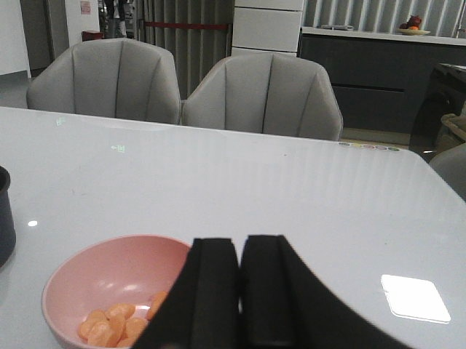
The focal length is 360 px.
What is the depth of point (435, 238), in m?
0.504
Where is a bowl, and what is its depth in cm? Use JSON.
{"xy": [125, 269], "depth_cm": 36.0}
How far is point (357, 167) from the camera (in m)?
0.726
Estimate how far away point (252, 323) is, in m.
0.080
